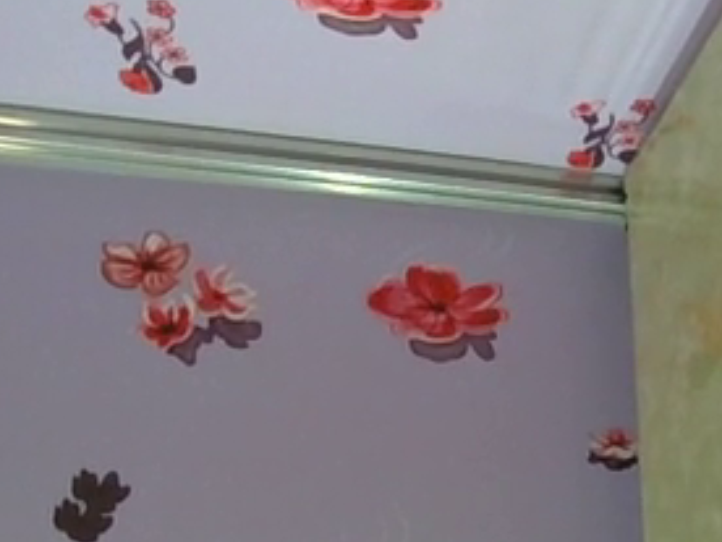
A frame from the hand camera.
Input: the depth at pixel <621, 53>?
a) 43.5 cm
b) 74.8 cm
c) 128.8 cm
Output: b
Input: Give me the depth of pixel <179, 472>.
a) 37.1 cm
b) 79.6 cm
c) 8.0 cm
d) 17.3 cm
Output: b
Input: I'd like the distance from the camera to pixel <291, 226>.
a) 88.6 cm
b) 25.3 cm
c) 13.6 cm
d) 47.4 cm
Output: a
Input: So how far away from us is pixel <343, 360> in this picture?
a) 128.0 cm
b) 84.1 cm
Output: b
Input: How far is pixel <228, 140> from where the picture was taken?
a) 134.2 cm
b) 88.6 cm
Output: b
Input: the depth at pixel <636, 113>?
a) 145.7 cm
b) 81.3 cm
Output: b
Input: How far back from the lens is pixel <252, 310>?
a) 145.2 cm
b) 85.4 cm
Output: b
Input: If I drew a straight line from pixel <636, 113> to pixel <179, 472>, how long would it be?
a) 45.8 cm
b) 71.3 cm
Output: a
